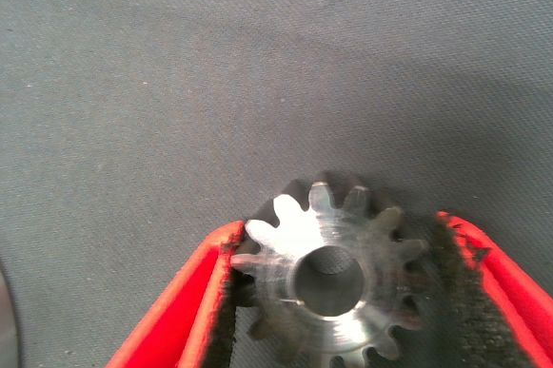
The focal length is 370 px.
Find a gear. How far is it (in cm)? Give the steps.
Position in the image: (339, 307)
Edges: (234, 268), (408, 282)
Apparent span = √((408 − 234)² + (282 − 268)²) = 175 px
True span ≈ 3.6 cm
Distance from the camera = focal length × true span / apparent span = 370 × 3.6 / 175 = 7.6 cm
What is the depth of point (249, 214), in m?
0.100
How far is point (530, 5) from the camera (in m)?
0.098
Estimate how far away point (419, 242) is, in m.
0.076
